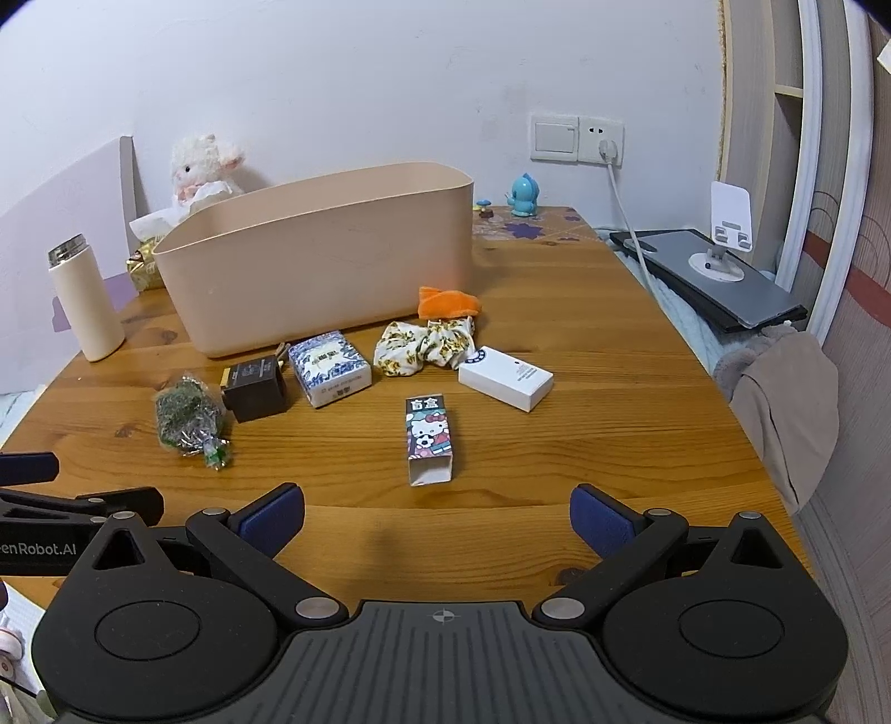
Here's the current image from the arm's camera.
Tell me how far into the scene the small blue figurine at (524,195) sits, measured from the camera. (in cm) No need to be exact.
59 centimeters
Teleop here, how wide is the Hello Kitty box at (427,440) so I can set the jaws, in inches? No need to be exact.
1 inch
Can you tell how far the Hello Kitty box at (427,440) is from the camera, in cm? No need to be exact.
22 centimeters
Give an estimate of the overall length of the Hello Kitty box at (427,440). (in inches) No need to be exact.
2 inches
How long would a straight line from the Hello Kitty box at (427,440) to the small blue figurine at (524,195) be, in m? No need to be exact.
0.51 meters
